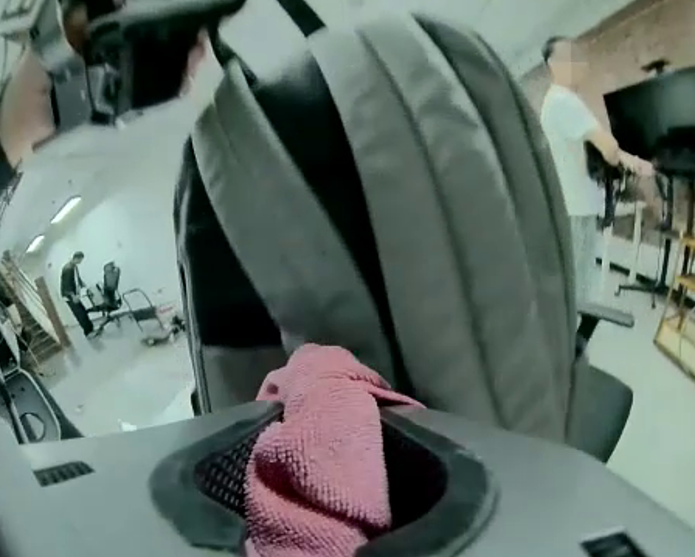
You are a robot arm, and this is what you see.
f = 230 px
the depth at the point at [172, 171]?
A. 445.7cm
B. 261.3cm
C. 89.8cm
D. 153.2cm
B.
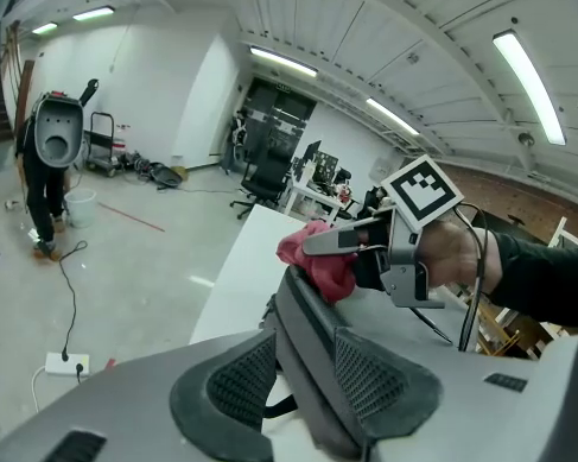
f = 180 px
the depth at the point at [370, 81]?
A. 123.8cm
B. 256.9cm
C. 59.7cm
B.
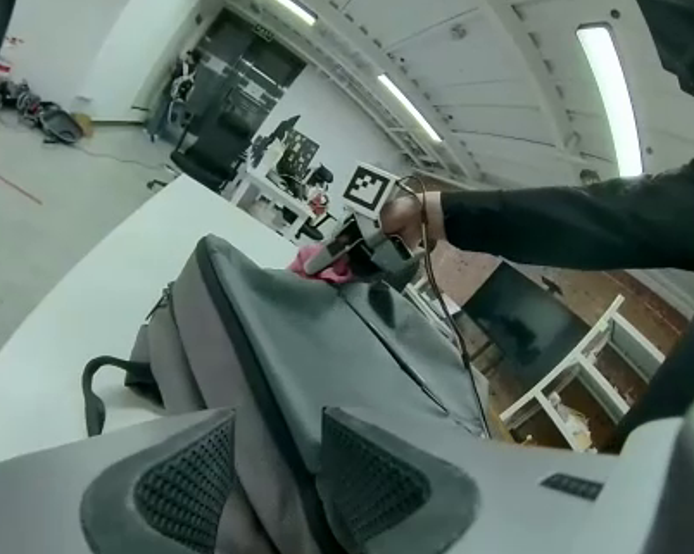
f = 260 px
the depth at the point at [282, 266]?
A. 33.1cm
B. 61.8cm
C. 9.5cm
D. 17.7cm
B.
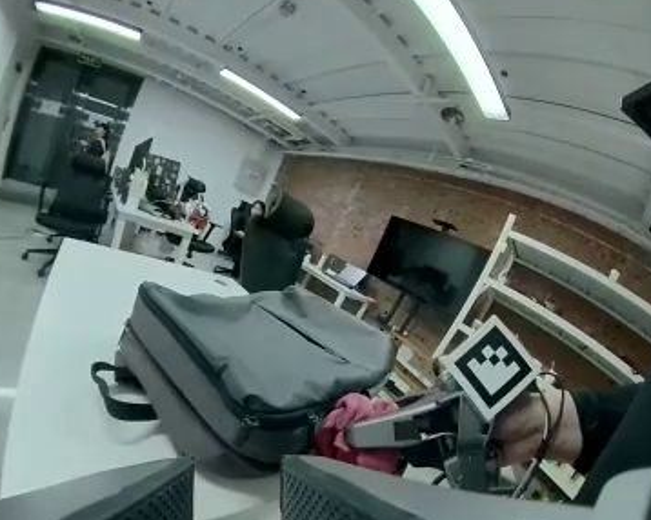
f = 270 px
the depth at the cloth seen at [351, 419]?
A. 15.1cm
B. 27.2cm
B.
